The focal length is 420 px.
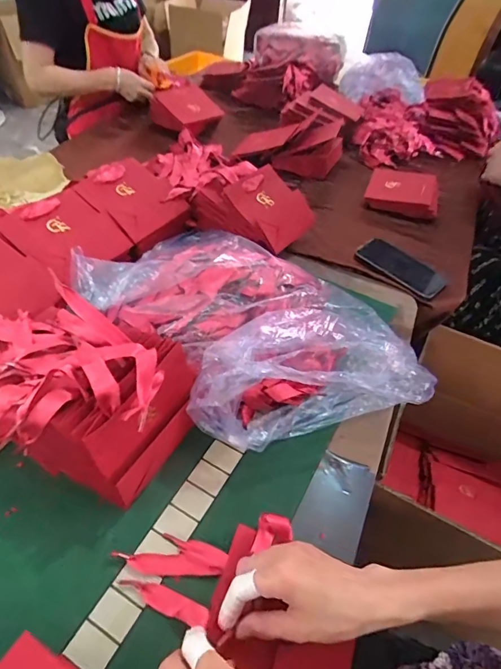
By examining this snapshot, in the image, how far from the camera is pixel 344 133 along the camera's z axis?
1.08 m

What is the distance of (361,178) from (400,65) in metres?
0.43

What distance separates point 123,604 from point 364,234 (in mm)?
719

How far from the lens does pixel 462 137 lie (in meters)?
1.09

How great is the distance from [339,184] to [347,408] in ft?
1.99

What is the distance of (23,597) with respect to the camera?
0.39 metres

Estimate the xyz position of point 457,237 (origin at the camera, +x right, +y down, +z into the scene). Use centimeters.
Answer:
(44.9, -21.0, 90.7)

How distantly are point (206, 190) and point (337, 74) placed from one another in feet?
3.04

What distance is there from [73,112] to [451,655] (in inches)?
56.23

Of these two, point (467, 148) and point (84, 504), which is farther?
point (467, 148)

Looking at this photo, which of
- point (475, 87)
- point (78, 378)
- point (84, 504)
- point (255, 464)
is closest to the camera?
point (78, 378)

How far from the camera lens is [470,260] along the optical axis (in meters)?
0.92

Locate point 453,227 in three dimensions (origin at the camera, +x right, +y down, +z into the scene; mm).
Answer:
(438, -230, 899)

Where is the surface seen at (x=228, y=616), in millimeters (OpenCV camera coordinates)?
(-19, 242, 358)

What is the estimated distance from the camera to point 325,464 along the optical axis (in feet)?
1.65

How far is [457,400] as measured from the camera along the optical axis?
35.43 inches

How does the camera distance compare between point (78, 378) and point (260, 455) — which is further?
point (260, 455)

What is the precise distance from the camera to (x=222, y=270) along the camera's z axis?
1.839 feet

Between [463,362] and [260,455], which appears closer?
[260,455]

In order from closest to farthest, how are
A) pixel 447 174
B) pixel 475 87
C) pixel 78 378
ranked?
1. pixel 78 378
2. pixel 447 174
3. pixel 475 87

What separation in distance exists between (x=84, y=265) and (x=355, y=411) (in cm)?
40.8

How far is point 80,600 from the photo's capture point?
0.39m

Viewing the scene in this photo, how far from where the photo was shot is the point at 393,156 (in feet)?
3.40
